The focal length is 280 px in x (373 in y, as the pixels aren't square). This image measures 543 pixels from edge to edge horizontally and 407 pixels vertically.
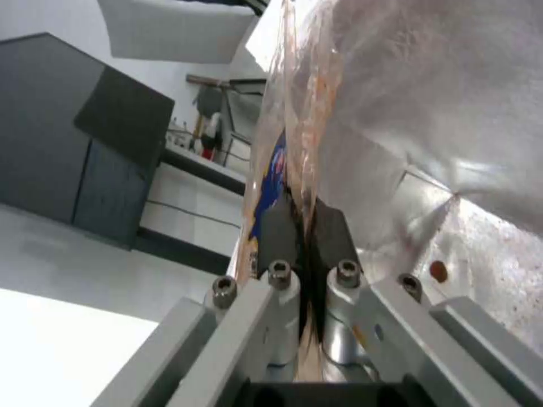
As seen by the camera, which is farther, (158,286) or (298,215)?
(158,286)

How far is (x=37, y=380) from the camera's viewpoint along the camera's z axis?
29.28 inches

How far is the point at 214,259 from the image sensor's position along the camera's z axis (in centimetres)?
89.4

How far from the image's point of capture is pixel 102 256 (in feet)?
2.67

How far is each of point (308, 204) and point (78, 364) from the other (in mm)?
904

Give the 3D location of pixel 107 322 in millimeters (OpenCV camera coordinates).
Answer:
(-436, 233, 722)

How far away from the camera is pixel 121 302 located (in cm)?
75.8

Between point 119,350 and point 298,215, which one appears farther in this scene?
point 119,350

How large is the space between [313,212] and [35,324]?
85.2 cm

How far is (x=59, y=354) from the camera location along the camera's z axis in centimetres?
72.5

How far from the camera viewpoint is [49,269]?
711 millimetres

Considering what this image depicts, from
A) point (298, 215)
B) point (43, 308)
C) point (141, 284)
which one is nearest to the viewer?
point (298, 215)

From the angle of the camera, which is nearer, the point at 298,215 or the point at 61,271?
the point at 298,215

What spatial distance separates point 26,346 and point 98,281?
0.620 feet

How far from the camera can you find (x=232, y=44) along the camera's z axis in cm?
156.5

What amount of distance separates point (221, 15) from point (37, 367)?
1.23 m

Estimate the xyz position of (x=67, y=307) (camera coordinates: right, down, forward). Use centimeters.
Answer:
(-50.8, 19.1, 67.7)

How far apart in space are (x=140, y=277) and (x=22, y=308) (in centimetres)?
26.8

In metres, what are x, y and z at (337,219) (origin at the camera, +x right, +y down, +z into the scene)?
(0.028, 0.005, 0.118)

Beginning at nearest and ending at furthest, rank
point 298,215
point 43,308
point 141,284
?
point 298,215, point 43,308, point 141,284

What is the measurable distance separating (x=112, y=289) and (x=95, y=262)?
83 millimetres

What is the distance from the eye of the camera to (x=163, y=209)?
3.410 ft

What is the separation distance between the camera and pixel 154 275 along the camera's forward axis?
870 mm
